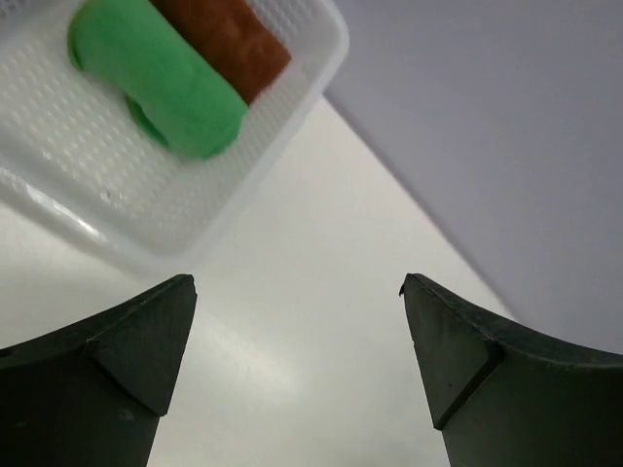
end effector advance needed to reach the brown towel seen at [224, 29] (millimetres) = 326
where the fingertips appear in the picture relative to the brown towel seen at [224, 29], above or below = below
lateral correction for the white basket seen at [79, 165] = left
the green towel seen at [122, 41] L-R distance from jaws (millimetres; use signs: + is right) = -154
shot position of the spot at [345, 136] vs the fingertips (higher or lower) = higher
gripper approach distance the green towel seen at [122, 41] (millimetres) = 247
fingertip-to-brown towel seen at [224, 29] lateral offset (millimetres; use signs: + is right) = -84
